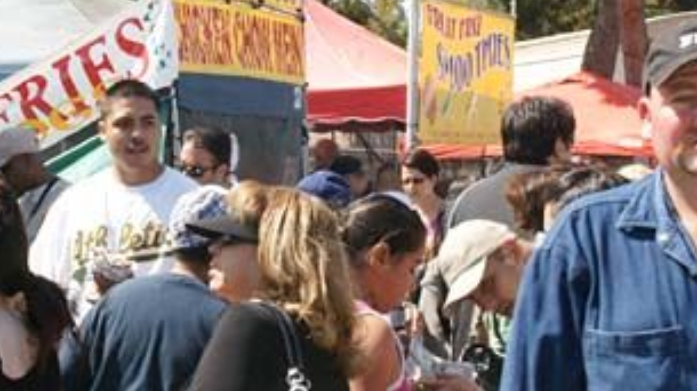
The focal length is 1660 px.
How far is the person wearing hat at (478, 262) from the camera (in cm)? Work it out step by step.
Edge pixels: (434, 263), (524, 262)
True size ~ 26.9 cm
Size in pixels = sqrt((524 - 434)**2 + (263 - 262)**2) = 90 px
Distance = focal length * true size / size in pixels = 1660 * 26.9 / 90 = 496.2 cm
